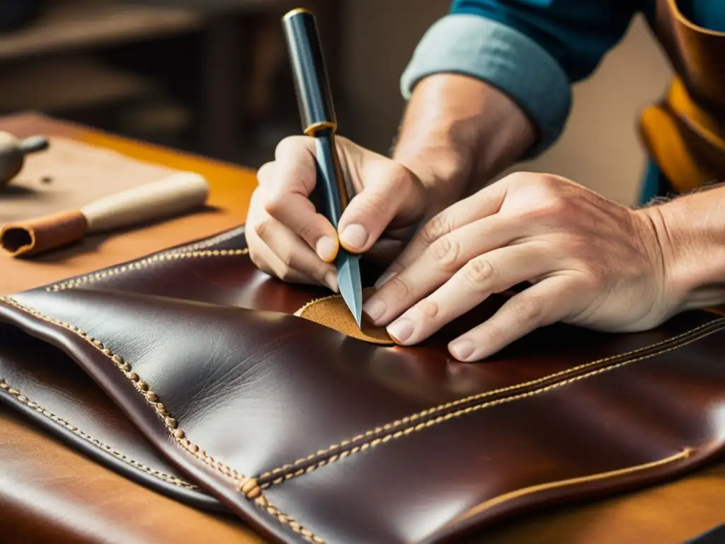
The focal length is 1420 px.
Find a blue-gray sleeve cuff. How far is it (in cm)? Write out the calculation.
Position in the image: (495, 69)
Endpoints: (425, 34), (570, 107)
Size in the image = √((570 - 425)² + (107 - 34)²) = 162 px
Actual size ≈ 11.6 cm
Depth = focal length · actual size / size in the image = 1420 · 11.6 / 162 = 101.7 cm
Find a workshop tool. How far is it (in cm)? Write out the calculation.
Position in the image: (323, 137)
Endpoints: (297, 8), (358, 326)
Size in the image = √((358 - 297)² + (326 - 8)²) = 324 px
Actual size ≈ 18.4 cm
Depth = focal length · actual size / size in the image = 1420 · 18.4 / 324 = 80.6 cm
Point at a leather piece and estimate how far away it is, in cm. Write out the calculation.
Position in the image: (343, 319)
Endpoints: (305, 304), (394, 342)
Size in the image = √((394 - 305)² + (342 - 304)²) = 97 px
Actual size ≈ 5.1 cm
Depth = focal length · actual size / size in the image = 1420 · 5.1 / 97 = 74.7 cm
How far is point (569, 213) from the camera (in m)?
0.772
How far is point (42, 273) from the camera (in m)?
0.856
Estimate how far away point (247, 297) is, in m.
0.775
